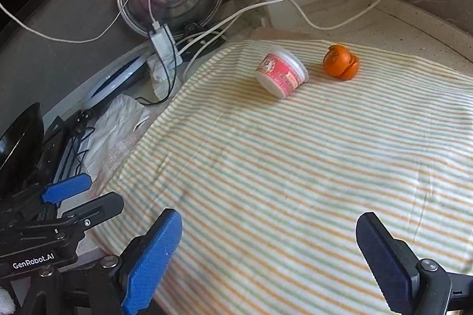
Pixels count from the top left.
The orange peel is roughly 53 millimetres across.
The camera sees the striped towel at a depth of 256 millimetres.
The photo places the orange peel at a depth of 324 millimetres.
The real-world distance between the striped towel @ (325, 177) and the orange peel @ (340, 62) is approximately 170 millimetres.
